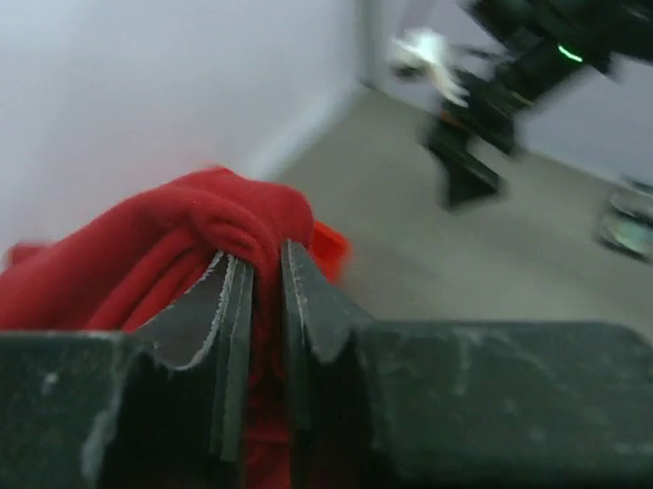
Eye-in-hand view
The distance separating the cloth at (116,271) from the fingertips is 43 mm.
